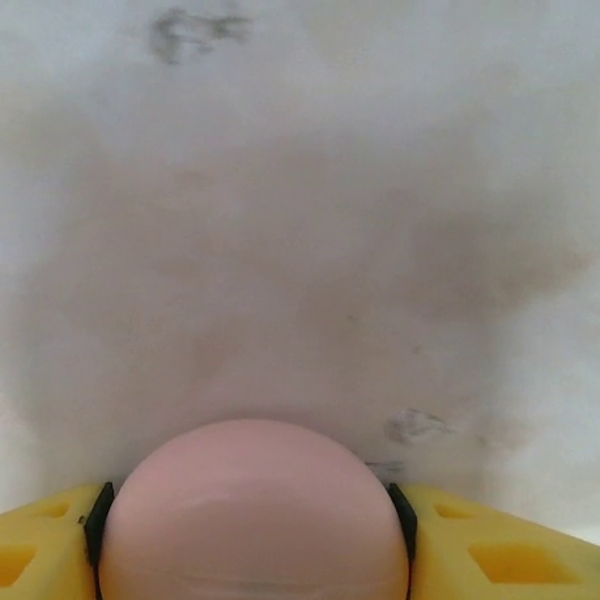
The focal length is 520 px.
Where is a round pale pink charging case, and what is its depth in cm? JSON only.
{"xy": [254, 523], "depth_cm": 7.4}
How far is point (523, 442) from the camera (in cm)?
8.9
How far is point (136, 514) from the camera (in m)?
0.077
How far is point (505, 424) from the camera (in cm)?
8.8
